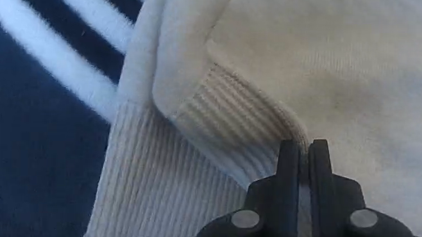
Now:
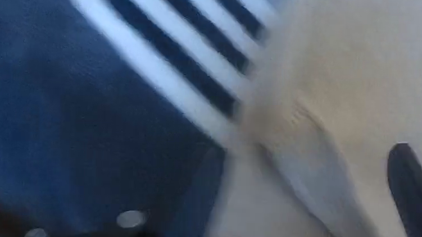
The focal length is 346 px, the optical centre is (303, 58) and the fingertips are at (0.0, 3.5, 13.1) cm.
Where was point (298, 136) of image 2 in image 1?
[207, 94]
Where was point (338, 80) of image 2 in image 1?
[261, 23]
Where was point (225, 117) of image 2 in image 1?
[107, 78]
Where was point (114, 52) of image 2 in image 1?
out of view
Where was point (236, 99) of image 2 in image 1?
[121, 54]
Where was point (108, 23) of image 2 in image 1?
out of view
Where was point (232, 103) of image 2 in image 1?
[118, 60]
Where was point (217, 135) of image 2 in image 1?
[96, 103]
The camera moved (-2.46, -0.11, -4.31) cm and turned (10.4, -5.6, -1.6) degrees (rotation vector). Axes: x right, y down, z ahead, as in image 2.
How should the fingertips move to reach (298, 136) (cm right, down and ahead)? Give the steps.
In image 1: (207, 94)
Lens distortion: small
Without the rotation = (207, 94) rotated by (-10.4, 5.6, 1.6) degrees = (238, 156)
Disparity in x = 238 − 298 = -60 px
Pixels from centre = 238 − 303 = -65 px
Depth = (focal length × move right − pixels from centre × move ahead) / disparity = (346 × (-2.46) − (-65) × (-4.31)) / (-60) = (-851.16 − 280.15) / (-60) = -1131.31 / (-60) = 18.9 cm
Right of the camera = (x − centre x) × depth / focal length = (298 − 303) × 18.9 / 346 = -0.3 cm
Down from the camera = (y − centre y) × depth / focal length = (136 − 58) × 18.9 / 346 = 4.3 cm
Offset = (right, down, depth) − fingertips = (-0.3, 4.3, 18.9) − (0.0, 3.5, 13.1) = (-0.3, 0.8, 5.8) cm
Between the fingers? no
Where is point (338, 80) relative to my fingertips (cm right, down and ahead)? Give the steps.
In image 1: (261, 23)
Lens distortion: small
Without the rotation = (261, 23) rotated by (-10.4, 5.6, 1.6) degrees = (295, 85)
Disparity in x = 295 − 338 = -43 px
Pixels from centre = 295 − 303 = -8 px
Depth = (focal length × move right − pixels from centre × move ahead) / disparity = (346 × (-2.46) − (-8) × (-4.31)) / (-43) = (-851.16 − 34.48) / (-43) = -885.64 / (-43) = 20.6 cm
Right of the camera = (x − centre x) × depth / focal length = (338 − 303) × 20.6 / 346 = 2.1 cm
Down from the camera = (y − centre y) × depth / focal length = (80 − 58) × 20.6 / 346 = 1.3 cm
Offset = (right, down, depth) − fingertips = (2.1, 1.3, 20.6) − (0.0, 3.5, 13.1) = (2.1, -2.2, 7.5) cm
Between the fingers? no
